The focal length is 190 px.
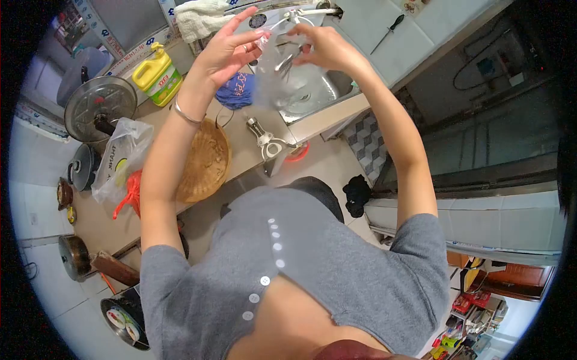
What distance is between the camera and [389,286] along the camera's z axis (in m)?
0.16

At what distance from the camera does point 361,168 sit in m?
1.48

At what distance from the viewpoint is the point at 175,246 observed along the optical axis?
230mm

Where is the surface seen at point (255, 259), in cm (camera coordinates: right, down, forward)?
(-4.2, 10.1, 19.6)

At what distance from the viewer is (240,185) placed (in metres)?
1.37

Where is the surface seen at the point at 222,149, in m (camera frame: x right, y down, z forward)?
(-0.223, -0.076, 0.573)

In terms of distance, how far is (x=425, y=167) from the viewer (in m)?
0.26

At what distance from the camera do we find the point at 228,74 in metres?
0.23

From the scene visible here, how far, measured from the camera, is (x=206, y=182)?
550 mm

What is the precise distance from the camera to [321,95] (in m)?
0.85

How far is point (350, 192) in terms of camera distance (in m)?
1.45

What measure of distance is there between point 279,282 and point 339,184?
4.309 feet

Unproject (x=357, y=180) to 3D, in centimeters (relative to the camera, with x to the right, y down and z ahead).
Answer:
(55.7, 6.0, 147.9)

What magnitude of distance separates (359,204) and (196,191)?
1.27m
